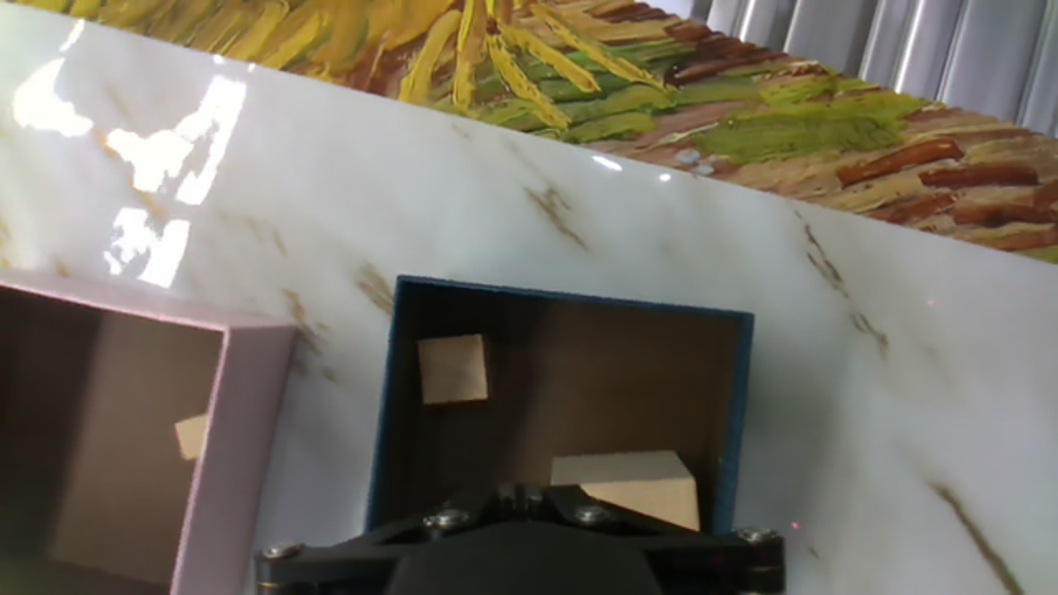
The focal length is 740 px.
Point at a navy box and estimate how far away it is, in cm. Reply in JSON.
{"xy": [619, 372], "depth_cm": 36.8}
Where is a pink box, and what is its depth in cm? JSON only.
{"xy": [144, 374], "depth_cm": 38.3}
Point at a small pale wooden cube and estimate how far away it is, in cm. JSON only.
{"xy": [637, 480], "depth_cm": 31.0}
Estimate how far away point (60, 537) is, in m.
0.384
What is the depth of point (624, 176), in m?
0.373
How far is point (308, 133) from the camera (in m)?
0.383
